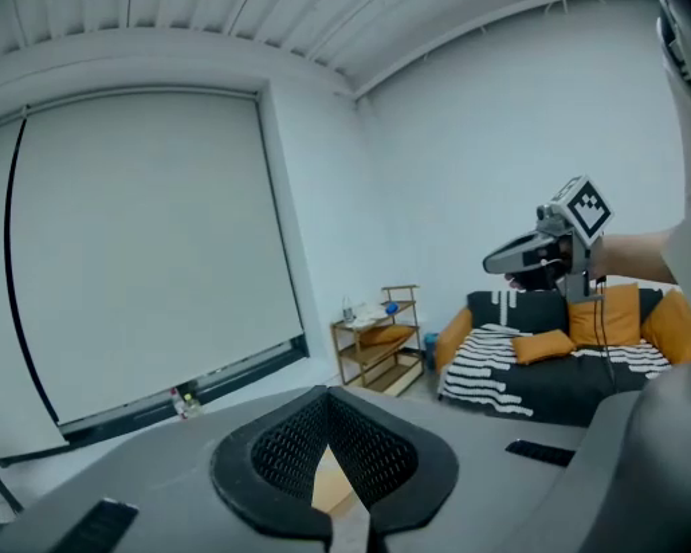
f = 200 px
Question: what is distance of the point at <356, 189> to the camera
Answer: 163.4 cm

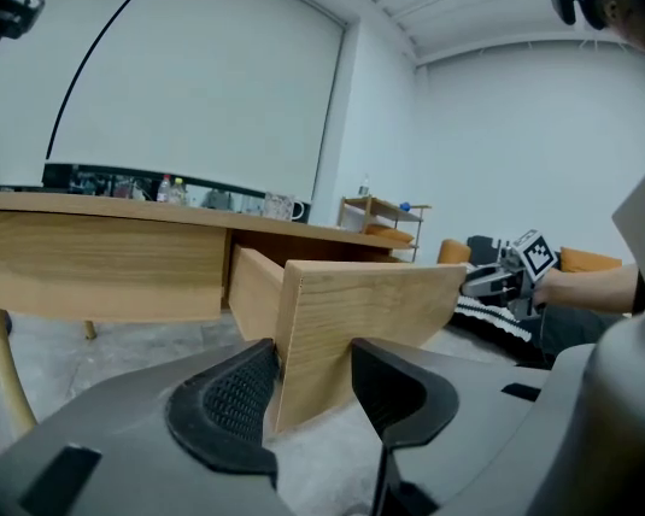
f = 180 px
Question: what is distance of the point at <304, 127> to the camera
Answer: 112.8 cm

